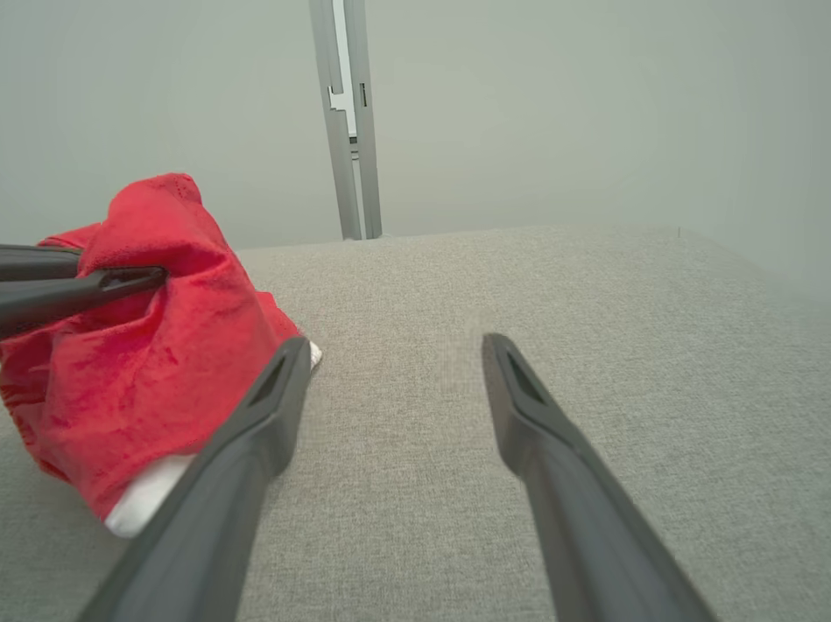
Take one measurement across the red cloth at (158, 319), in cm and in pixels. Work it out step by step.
Physical size ~ 13.6 cm
Opposite edges: (14, 421), (239, 262)
Apparent size = sqrt((239 - 14)**2 + (421 - 262)**2) = 276 px
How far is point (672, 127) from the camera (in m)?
0.71
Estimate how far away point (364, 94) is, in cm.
69.7
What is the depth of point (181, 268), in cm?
20.5
